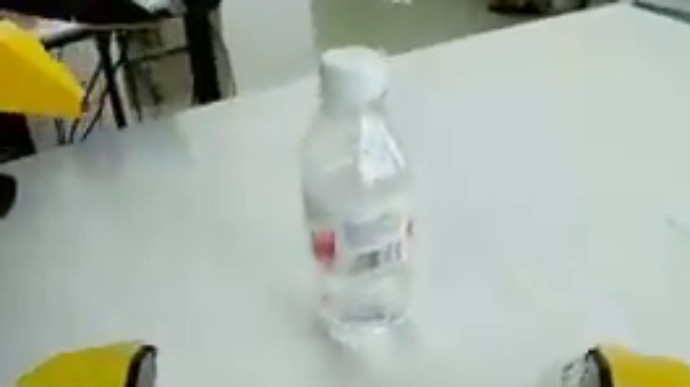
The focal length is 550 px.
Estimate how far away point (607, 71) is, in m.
0.703
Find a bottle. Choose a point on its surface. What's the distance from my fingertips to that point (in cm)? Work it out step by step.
Where the fingertips would meet: pixel (407, 338), depth ~ 12.8 cm
Bottle: pixel (356, 200), depth ~ 26.6 cm
Ahead = object depth - fingertip depth = 26.6 - 12.8 = 13.8 cm
Right of the fingertips ~ -1.4 cm
Down from the fingertips ~ -1.3 cm
Total distance = sqrt(ahead**2 + right**2 + down**2) = sqrt(13.8**2 + (-1.4)**2 + (-1.3)**2) = 13.9 cm
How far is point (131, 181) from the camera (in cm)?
49.2
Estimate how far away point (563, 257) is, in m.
0.378
